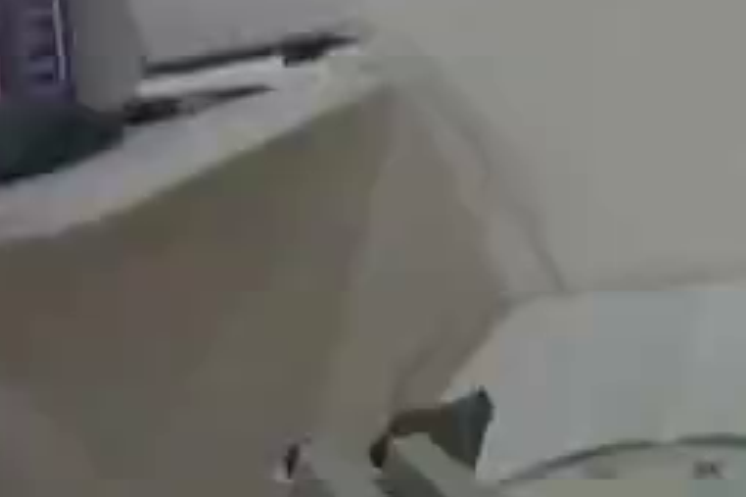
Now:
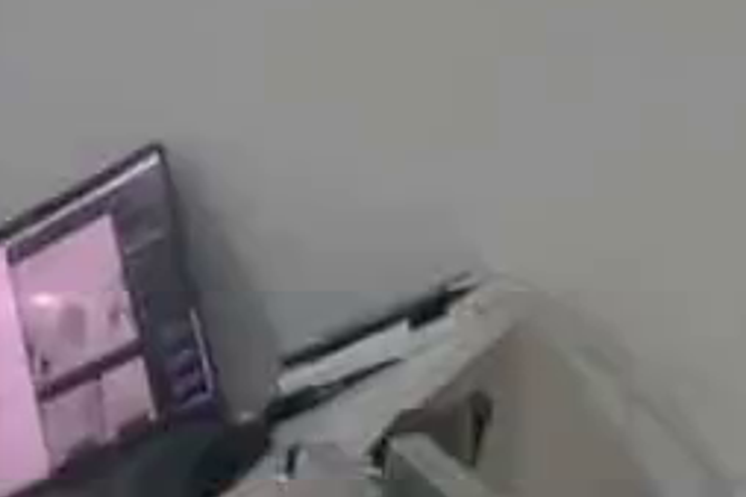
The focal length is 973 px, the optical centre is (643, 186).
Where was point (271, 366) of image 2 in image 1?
[132, 66]
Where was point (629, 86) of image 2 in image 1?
out of view
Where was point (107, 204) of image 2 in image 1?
out of view
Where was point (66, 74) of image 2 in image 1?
out of view
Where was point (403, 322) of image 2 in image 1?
[279, 56]
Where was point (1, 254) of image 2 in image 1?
out of view
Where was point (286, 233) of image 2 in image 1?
out of view
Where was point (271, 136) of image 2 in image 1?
out of view
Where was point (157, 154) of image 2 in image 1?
out of view
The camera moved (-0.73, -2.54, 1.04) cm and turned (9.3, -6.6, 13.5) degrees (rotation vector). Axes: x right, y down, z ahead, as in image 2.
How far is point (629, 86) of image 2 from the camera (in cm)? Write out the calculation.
Same point in image 1: out of view, so can't triangulate
Estimated depth ≈ 72.2 cm
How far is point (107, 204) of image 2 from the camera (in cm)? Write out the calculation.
Same point in image 1: out of view, so can't triangulate
Estimated depth ≈ 86.1 cm
